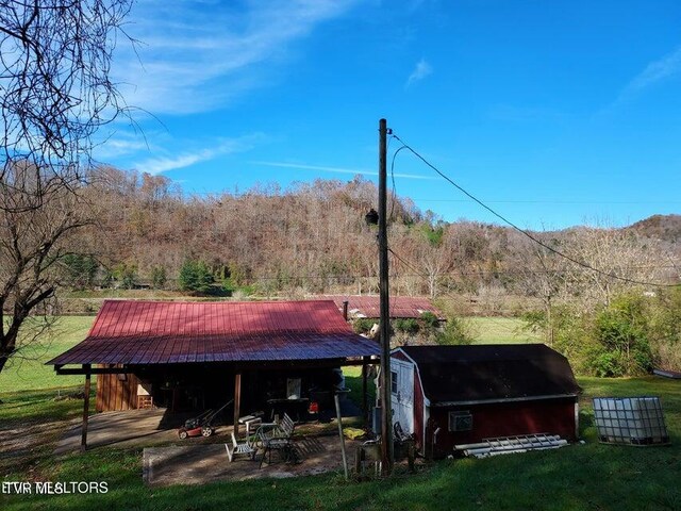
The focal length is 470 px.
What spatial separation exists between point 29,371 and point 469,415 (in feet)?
93.8

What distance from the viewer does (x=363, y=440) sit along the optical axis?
13156mm

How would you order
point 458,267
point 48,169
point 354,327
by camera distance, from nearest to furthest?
point 48,169 → point 354,327 → point 458,267

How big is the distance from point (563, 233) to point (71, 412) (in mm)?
40981

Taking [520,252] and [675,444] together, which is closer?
[675,444]

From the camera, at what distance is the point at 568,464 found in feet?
32.4

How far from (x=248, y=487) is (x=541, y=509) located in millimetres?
5506

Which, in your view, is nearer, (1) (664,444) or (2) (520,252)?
(1) (664,444)

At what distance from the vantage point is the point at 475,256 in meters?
77.4

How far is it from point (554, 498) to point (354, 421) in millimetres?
8446

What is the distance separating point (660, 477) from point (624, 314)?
19018 millimetres

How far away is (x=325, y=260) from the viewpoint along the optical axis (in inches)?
2857

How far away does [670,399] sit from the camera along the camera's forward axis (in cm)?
1814

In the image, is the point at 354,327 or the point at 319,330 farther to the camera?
the point at 354,327

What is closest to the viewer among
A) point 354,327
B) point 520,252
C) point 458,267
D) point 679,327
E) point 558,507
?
point 558,507

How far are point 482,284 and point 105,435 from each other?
51067 millimetres

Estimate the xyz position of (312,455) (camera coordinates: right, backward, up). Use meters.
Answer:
(-0.73, -12.16, -5.15)

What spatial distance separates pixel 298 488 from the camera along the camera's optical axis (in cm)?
933

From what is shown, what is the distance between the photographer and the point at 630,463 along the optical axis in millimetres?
9688

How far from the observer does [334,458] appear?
11.8 m

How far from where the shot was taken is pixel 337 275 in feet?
225

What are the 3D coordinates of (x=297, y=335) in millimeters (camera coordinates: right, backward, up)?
(-1498, -16391, -2792)

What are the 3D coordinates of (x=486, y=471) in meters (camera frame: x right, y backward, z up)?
(3.08, -9.92, -4.53)
